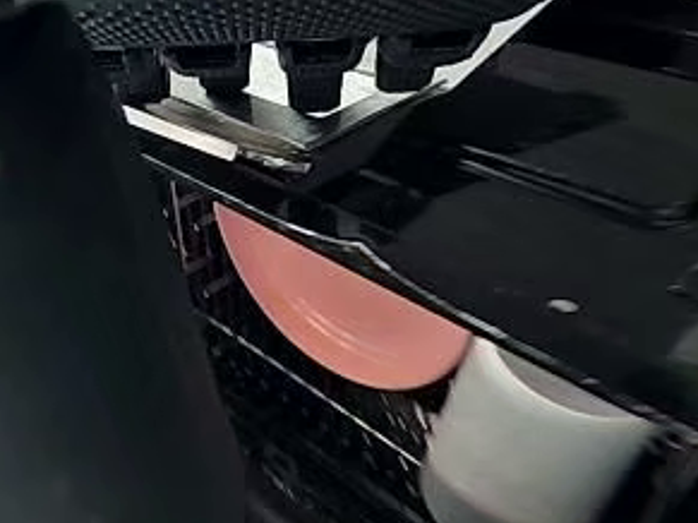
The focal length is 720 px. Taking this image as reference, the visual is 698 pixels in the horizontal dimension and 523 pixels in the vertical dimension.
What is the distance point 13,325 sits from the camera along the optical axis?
4.9 cm

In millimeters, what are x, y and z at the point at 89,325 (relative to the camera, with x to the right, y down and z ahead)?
(-20, 5, 55)

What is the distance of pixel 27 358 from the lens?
0.05m

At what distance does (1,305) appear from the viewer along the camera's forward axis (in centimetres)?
4.8

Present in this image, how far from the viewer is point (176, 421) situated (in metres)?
0.07

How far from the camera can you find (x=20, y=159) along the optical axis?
1.94 inches

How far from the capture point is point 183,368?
6.7 centimetres

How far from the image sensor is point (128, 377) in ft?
0.19

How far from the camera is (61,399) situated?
53 millimetres

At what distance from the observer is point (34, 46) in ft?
0.17
